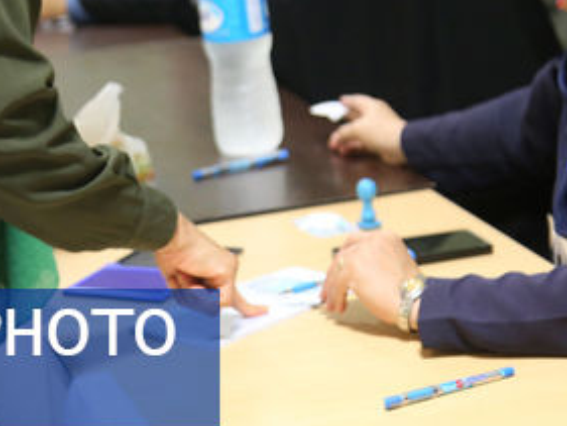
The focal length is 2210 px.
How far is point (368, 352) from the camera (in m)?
2.302
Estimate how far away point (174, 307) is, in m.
2.425
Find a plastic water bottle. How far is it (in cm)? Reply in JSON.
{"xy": [237, 41], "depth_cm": 290.6}
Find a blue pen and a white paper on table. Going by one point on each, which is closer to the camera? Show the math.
Blue pen: at (446, 388), depth ≈ 219.7 cm
White paper on table: at (273, 301), depth ≈ 244.0 cm
Comparison: 219.7 < 244.0
Closer to the camera: blue pen
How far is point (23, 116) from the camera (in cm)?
200.4
